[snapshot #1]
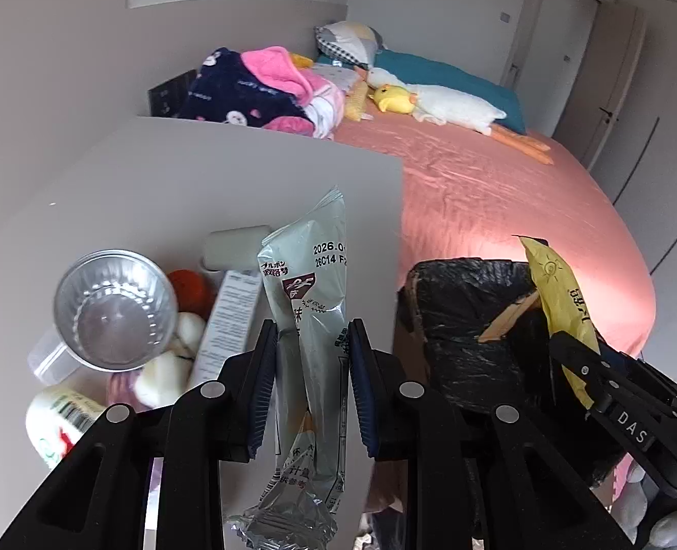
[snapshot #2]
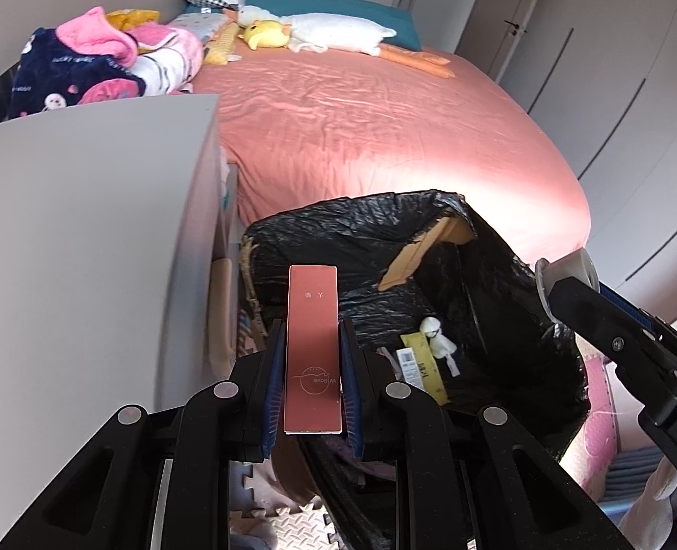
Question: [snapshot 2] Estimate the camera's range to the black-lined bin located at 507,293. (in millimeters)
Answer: 403

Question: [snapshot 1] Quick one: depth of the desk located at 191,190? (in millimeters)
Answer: 330

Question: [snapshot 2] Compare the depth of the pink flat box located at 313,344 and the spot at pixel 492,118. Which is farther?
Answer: spot at pixel 492,118

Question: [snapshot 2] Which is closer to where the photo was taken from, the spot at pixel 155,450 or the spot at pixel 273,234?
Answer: spot at pixel 155,450

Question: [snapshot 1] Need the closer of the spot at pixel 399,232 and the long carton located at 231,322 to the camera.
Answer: long carton located at 231,322

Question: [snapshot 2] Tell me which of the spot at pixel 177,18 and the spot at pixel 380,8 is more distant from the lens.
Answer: spot at pixel 380,8

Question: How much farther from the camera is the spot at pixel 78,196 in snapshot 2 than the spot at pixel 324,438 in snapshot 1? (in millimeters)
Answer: 85

